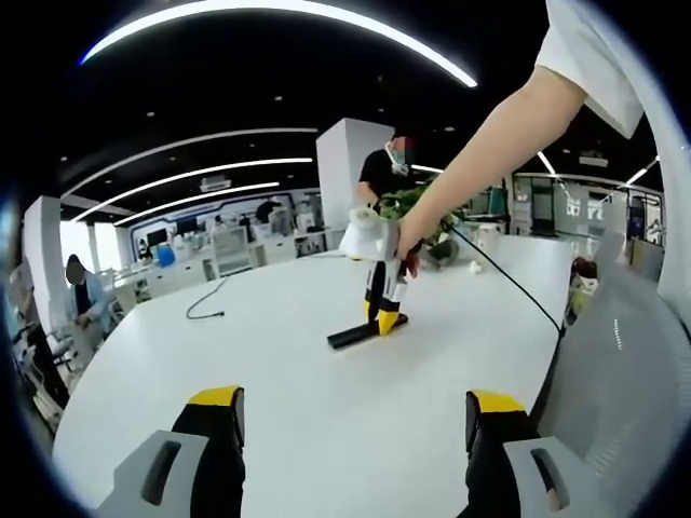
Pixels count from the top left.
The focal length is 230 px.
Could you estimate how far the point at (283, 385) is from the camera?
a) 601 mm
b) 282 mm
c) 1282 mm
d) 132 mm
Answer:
b
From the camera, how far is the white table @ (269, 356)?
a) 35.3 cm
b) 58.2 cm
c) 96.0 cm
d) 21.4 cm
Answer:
a
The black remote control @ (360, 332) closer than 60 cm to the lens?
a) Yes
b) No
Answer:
a
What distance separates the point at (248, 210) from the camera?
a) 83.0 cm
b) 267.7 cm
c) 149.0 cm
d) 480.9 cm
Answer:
d
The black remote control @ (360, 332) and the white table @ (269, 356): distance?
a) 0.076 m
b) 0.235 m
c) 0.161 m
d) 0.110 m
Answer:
c
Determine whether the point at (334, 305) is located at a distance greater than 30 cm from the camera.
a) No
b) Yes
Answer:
b
